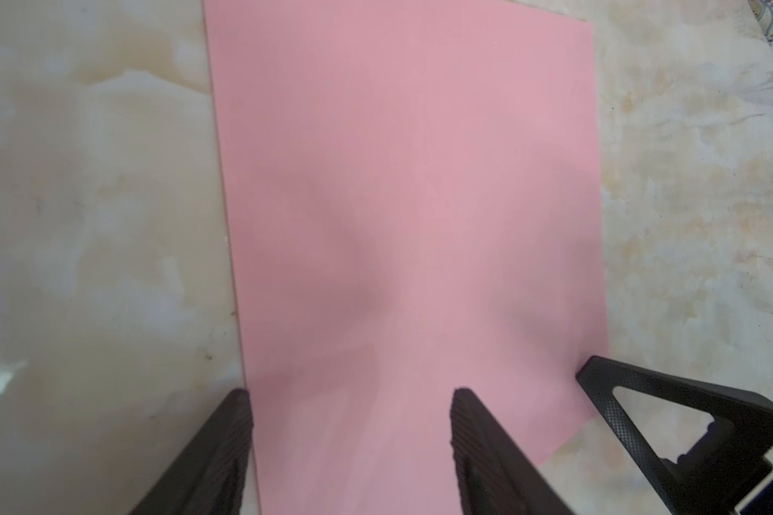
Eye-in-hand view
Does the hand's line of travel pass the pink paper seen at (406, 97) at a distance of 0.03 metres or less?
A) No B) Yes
A) No
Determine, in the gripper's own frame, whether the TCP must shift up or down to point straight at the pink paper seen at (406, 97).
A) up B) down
A) up
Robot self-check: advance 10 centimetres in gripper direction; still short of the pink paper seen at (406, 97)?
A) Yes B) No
B) No
